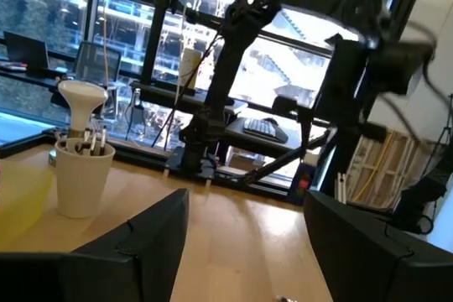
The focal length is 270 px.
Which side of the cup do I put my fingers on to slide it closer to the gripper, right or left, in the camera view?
left
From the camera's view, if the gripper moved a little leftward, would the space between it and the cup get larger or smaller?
smaller
